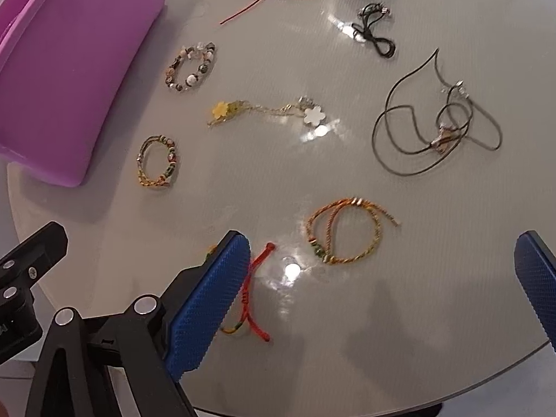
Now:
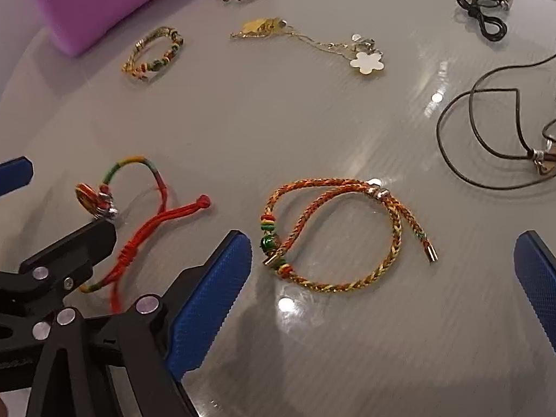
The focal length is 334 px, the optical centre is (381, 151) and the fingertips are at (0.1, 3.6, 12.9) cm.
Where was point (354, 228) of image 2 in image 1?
[353, 225]
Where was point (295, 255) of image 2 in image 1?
[333, 250]
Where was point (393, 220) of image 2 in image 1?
[371, 213]
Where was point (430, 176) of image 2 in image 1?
[379, 180]
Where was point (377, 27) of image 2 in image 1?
[304, 76]
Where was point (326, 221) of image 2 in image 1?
[338, 227]
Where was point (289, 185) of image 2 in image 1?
[312, 217]
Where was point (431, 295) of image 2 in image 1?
[403, 242]
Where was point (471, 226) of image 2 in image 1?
[410, 199]
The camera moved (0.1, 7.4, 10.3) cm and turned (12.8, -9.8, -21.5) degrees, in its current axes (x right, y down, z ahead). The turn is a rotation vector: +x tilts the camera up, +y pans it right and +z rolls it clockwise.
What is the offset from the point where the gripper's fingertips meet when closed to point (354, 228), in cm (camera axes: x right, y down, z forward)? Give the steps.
Match in image 1: (353, 225)
Lens distortion: small
Corrected for the turn = (353, 225) rotated by (-12.8, 9.8, 21.5) degrees = (368, 300)
Shift in y = 300 - 228 = 72 px
Pixels from centre = 300 - 151 = 149 px
Depth = (focal length · move down - pixels from centre · move ahead) / shift = (334 · 7.4 - 149 · 10.3) / 72 = (2471.6 - 1534.7) / 72 = 936.9 / 72 = 13.0 cm
Right of the camera = (x - centre x) · depth / focal length = (354 - 381) · 13.0 / 334 = -1.1 cm
Down from the camera = (y - centre y) · depth / focal length = (228 - 151) · 13.0 / 334 = 3.0 cm
Offset = (right, down, depth) - fingertips = (-1.1, 3.0, 13.0) - (0.1, 3.6, 12.9) = (-1.2, -0.6, 0.1) cm
Between the fingers? yes
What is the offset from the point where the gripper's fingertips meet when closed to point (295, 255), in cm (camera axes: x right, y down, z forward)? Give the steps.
Match in image 1: (333, 250)
Lens distortion: small
Corrected for the turn = (333, 250) rotated by (-12.8, 9.8, 21.5) degrees = (338, 317)
Shift in y = 317 - 255 = 62 px
Pixels from centre = 317 - 151 = 166 px
Depth = (focal length · move down - pixels from centre · move ahead) / shift = (334 · 7.4 - 166 · 10.3) / 62 = (2471.6 - 1709.8) / 62 = 761.8 / 62 = 12.3 cm
Right of the camera ≈ -3.4 cm
Down from the camera ≈ 4.1 cm
Offset = (right, down, depth) - fingertips = (-3.4, 4.1, 12.3) - (0.1, 3.6, 12.9) = (-3.5, 0.5, -0.6) cm
Between the fingers? maybe
